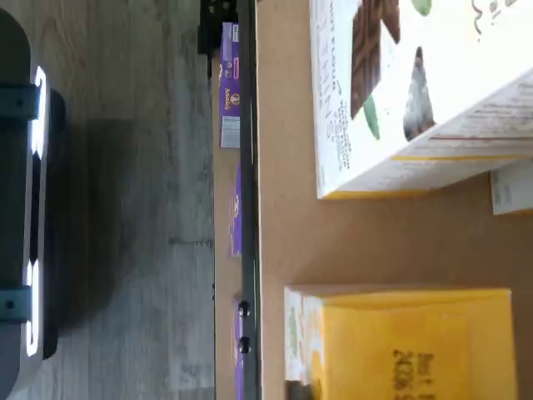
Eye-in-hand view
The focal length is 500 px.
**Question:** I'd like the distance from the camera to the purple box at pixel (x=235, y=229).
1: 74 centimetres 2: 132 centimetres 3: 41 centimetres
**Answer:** 1

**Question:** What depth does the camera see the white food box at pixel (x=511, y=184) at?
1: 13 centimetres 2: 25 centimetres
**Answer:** 2

